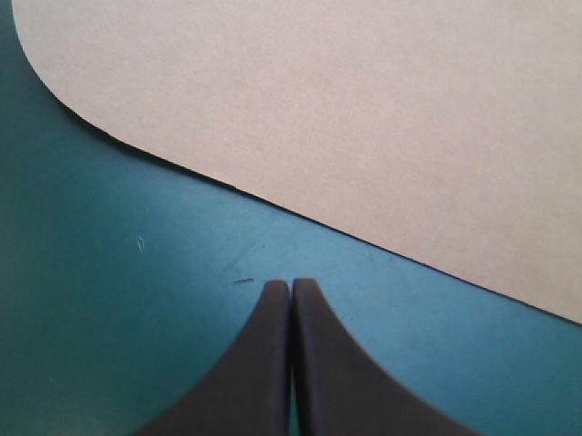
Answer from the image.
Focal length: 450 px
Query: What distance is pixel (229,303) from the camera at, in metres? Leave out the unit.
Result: 0.204
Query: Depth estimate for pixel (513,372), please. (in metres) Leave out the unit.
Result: 0.198
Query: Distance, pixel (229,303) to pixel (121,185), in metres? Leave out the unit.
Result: 0.078
